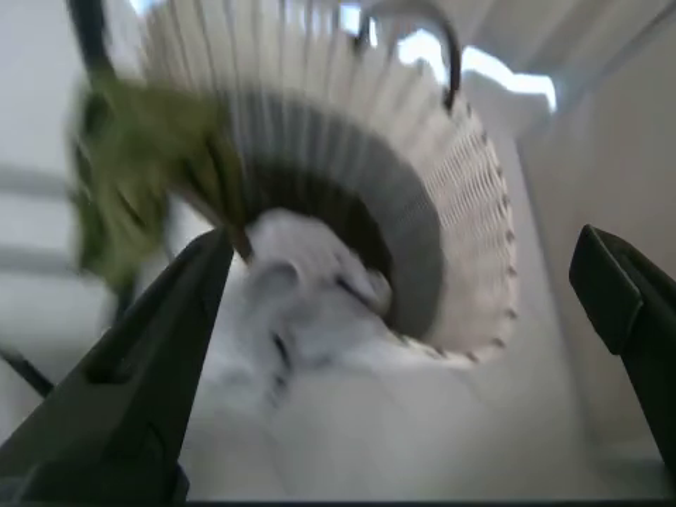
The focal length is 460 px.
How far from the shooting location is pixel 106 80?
33.3 cm

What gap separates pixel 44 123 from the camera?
884 mm

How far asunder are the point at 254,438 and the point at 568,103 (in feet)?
3.493

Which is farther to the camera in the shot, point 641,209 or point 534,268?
point 534,268

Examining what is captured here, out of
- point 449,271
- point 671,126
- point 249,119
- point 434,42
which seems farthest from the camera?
point 671,126

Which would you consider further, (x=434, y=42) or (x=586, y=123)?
(x=586, y=123)

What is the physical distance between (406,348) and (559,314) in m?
0.752

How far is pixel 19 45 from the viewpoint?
934 millimetres

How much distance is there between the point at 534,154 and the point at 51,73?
111.8cm

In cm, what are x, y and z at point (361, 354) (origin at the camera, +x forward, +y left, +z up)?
(43.1, -2.3, -9.6)

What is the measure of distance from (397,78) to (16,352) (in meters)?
0.690

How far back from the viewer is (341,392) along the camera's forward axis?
81.0 cm

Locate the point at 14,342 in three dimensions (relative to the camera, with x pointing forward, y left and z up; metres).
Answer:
(0.718, 0.493, -0.137)

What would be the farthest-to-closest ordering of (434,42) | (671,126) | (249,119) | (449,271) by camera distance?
(671,126), (249,119), (449,271), (434,42)

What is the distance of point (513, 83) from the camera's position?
4.196 ft

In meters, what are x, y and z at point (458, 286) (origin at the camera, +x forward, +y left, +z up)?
(0.565, -0.153, -0.042)

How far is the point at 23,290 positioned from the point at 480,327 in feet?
2.327

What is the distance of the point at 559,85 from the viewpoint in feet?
4.151

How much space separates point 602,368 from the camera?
2.953 feet

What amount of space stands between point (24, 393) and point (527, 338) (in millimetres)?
917

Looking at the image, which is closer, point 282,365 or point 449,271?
point 282,365

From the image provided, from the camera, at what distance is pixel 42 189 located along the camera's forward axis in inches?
32.51

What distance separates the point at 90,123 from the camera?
0.343m
